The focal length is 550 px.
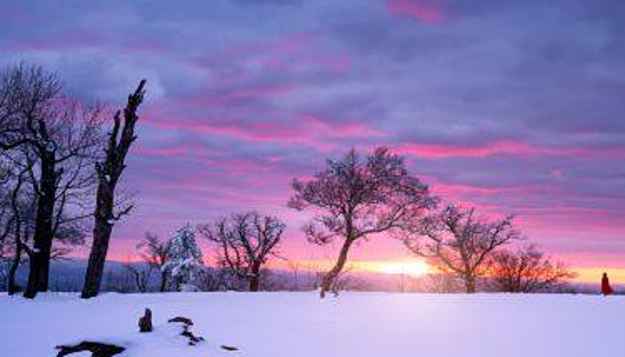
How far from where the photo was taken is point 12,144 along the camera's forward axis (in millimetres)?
20889

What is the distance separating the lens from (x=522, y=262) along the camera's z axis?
60407 millimetres

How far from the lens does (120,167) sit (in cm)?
1988

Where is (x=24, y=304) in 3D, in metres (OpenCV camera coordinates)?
(-7.37, 3.22, 14.09)

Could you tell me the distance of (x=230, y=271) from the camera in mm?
59488

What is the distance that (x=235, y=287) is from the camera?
62641 mm

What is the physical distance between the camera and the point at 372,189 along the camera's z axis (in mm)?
32268

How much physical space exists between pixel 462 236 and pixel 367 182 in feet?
68.9

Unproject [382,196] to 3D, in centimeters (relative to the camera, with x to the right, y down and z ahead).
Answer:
(416, 104, 3247)

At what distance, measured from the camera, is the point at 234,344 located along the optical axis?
8219mm

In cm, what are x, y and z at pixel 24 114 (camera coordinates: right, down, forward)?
(-1143, -254, 2156)

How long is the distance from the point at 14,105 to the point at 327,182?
671 inches

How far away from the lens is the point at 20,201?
122ft

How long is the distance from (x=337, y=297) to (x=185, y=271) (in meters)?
39.8

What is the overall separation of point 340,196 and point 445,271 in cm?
2425

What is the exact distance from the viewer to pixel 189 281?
5858 cm

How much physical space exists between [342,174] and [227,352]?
1039 inches

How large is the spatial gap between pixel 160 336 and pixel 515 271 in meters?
61.1
